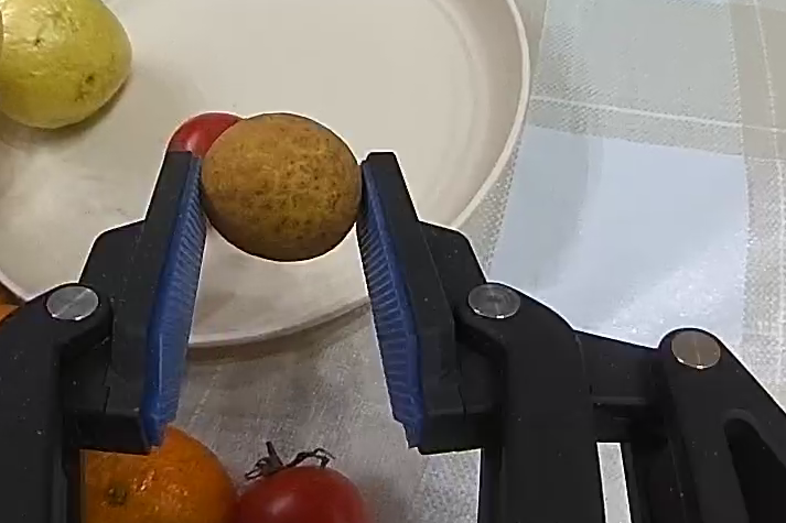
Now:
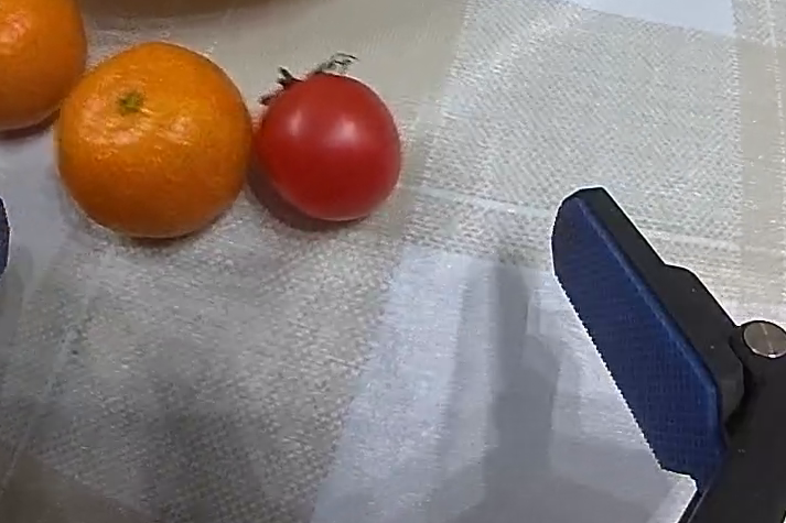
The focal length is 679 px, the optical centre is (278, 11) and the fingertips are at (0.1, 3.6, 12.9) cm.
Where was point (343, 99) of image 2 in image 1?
[319, 496]
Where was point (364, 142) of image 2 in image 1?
out of view
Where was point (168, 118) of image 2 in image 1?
[149, 509]
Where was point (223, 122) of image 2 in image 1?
[203, 506]
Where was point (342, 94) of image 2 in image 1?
[319, 490]
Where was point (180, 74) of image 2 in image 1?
[164, 466]
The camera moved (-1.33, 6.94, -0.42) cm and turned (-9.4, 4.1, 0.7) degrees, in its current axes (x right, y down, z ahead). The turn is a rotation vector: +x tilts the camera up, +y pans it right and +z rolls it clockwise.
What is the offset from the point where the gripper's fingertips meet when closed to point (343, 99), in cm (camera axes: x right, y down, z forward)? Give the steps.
Match in image 1: (319, 496)
Lens distortion: too large to triangulate
Estimated depth ≈ 14.2 cm
Right of the camera = (x - centre x) * depth / focal length = (343 - 278) * 14.2 / 679 = 1.4 cm
Down from the camera = (y - centre y) * depth / focal length = (99 - 11) * 14.2 / 679 = 1.8 cm
Offset = (right, down, depth) - fingertips = (1.4, 1.8, 14.2) - (0.1, 3.6, 12.9) = (1.3, -1.8, 1.3) cm
Between the fingers? no
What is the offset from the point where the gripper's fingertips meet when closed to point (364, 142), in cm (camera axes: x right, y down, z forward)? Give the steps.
Match in image 1: out of view, so can't triangulate
Estimated depth ≈ 13.7 cm
Right of the camera = (x - centre x) * depth / focal length = (364 - 278) * 13.7 / 679 = 1.7 cm
Down from the camera = (y - centre y) * depth / focal length = (142 - 11) * 13.7 / 679 = 2.6 cm
Offset = (right, down, depth) - fingertips = (1.7, 2.6, 13.7) - (0.1, 3.6, 12.9) = (1.6, -1.0, 0.8) cm
Between the fingers? maybe
